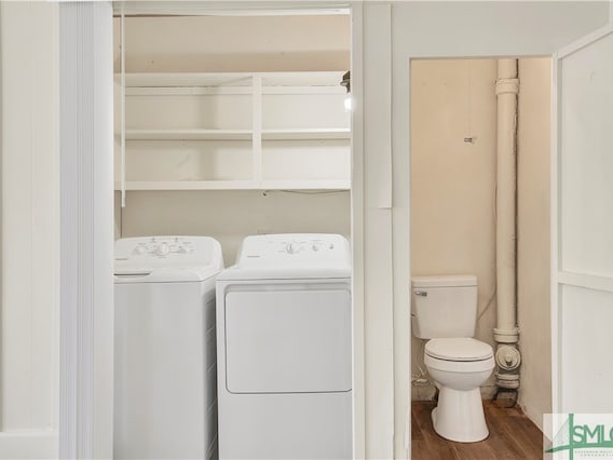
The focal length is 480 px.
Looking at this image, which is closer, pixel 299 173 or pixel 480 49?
pixel 480 49

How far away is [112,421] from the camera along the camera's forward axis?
1.93 metres

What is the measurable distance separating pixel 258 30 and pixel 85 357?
212 cm

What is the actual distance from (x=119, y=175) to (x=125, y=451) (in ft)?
4.96

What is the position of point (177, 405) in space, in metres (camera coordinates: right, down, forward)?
(-0.57, 0.77, 2.11)

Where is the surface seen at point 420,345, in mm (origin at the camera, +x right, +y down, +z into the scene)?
(725, 732, 3046)

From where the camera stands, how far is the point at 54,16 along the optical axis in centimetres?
184

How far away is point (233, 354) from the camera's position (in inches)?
85.8

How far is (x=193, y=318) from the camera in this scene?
6.93ft

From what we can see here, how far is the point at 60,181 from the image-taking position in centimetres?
175

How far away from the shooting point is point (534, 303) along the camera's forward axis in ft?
9.03

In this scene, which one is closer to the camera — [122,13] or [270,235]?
[122,13]

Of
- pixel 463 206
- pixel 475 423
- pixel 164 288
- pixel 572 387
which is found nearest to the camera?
pixel 572 387

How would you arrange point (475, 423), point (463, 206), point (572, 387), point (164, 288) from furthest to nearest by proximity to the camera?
1. point (463, 206)
2. point (475, 423)
3. point (164, 288)
4. point (572, 387)

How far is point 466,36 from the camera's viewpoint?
1791 mm

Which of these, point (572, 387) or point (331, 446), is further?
point (331, 446)

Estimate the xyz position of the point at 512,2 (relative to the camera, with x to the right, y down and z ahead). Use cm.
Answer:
(77, -85, 179)

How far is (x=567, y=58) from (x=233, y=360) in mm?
1807

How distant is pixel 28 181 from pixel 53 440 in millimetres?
997

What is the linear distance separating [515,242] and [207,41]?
2.26m

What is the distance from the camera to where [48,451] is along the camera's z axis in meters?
1.84

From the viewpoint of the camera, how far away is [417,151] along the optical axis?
119 inches

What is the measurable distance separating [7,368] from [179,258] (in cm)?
92
